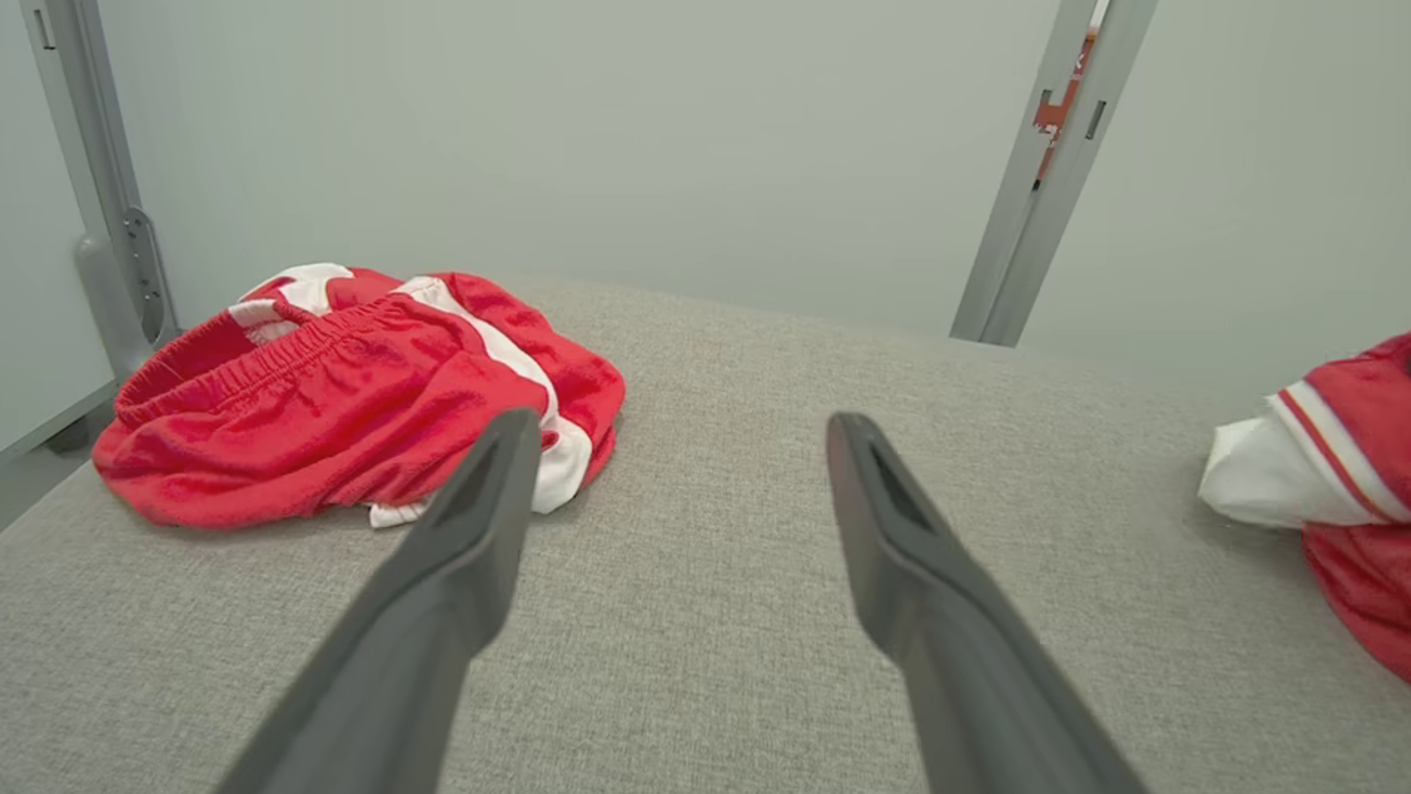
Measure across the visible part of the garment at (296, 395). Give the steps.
Physical span ~ 21.1 cm
Endpoints: (117, 397), (623, 392)
Apparent span = sqrt((623 - 117)**2 + (397 - 392)**2) = 506 px
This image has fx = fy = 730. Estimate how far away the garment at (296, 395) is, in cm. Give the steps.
Distance from the camera = focal length * physical span / apparent span = 730 * 21.1 / 506 = 30.4 cm
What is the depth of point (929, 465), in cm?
33.7
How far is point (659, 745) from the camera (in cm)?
21.5
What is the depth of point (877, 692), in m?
0.234
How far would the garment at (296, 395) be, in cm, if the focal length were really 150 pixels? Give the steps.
Distance from the camera = focal length * physical span / apparent span = 150 * 21.1 / 506 = 6.3 cm
